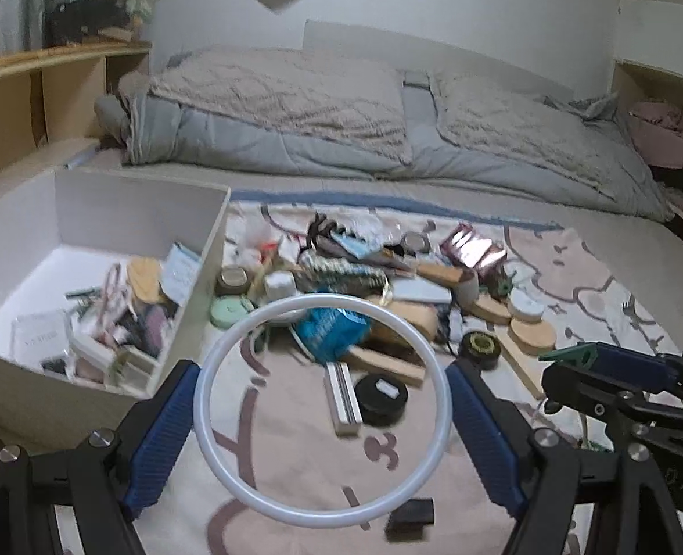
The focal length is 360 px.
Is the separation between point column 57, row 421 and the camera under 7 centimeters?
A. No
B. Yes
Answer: A.
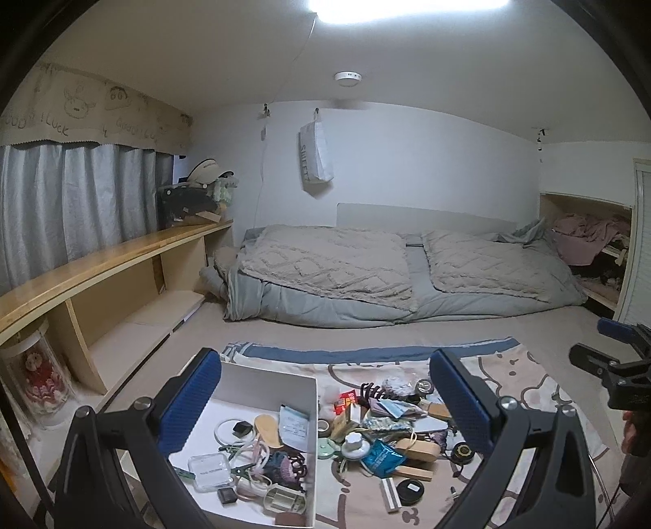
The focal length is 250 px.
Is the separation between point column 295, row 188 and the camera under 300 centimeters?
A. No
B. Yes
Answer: B.
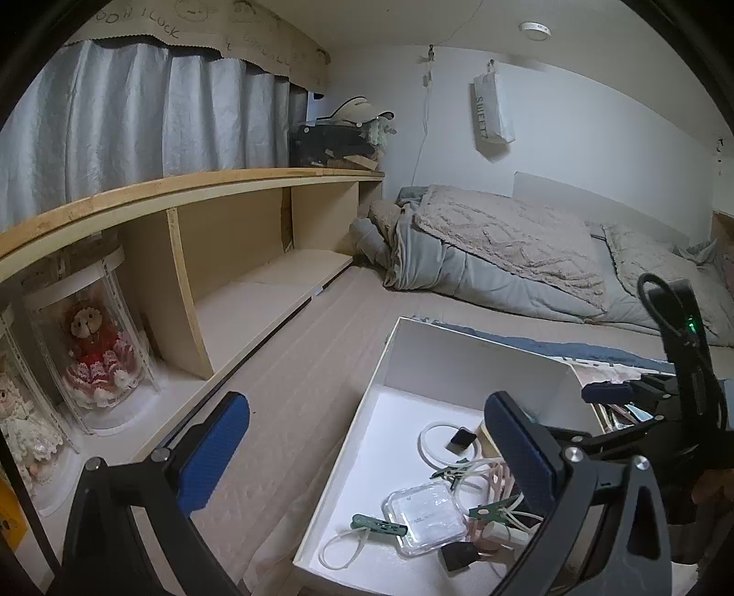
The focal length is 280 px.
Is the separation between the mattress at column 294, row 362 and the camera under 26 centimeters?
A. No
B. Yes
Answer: A.
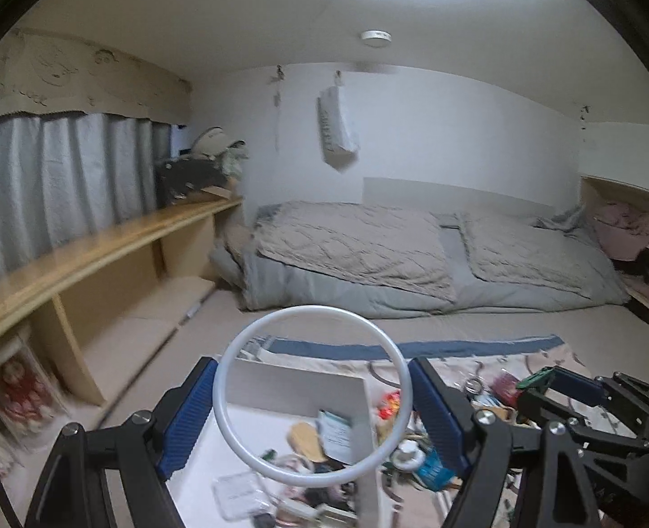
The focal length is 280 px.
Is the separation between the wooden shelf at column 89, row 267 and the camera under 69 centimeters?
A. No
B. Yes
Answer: B.
